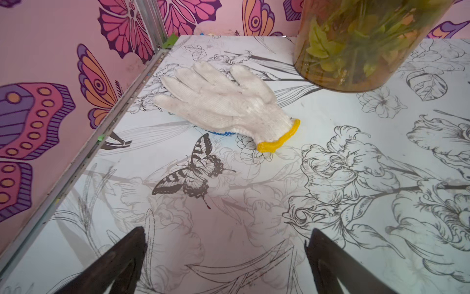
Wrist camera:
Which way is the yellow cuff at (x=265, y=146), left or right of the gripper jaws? right
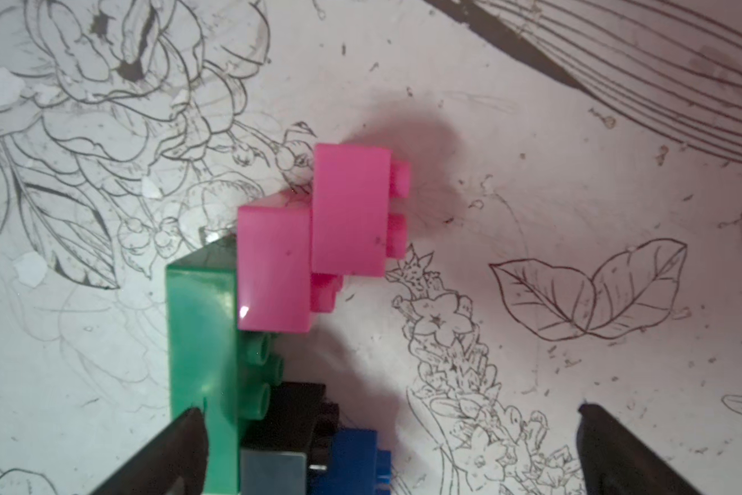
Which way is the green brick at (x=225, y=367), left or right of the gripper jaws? left
